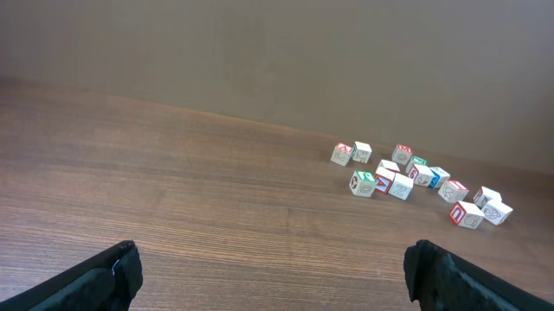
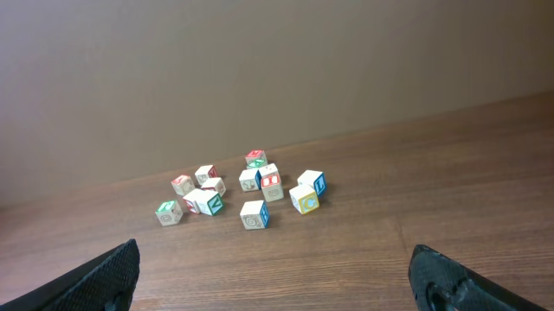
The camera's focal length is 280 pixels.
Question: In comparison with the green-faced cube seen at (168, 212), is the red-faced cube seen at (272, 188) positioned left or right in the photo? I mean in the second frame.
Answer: right

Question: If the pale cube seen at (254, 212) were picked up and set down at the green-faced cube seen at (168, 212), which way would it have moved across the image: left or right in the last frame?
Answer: left

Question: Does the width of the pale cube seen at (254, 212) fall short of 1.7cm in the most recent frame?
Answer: No

